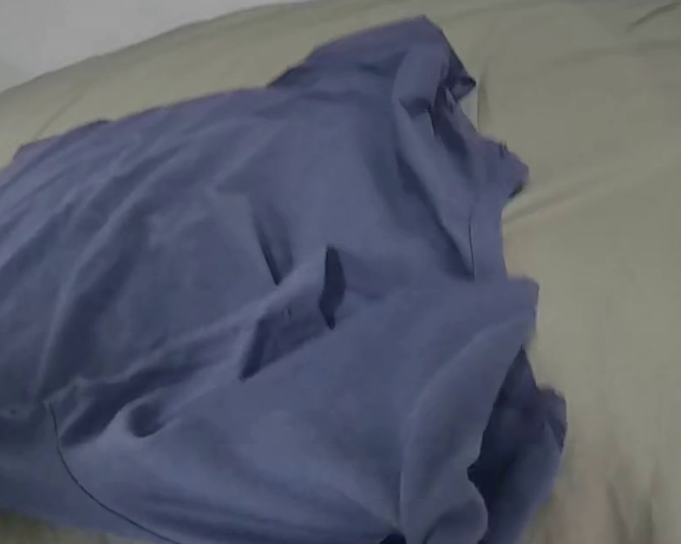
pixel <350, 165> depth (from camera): 36 cm
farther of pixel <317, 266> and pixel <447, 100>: pixel <447, 100>
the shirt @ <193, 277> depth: 30 cm
